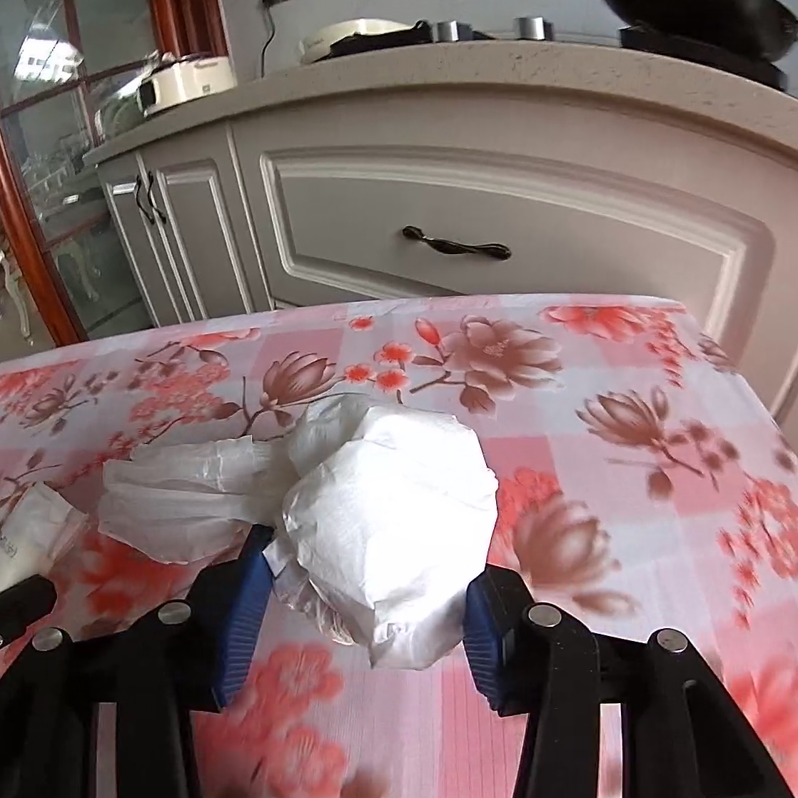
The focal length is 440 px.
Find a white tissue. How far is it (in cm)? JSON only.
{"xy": [388, 519], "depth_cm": 9.0}
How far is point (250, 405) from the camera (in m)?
0.257
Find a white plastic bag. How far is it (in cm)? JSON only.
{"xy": [43, 526], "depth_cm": 14.9}
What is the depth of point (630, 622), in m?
0.133
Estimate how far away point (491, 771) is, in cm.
10.5
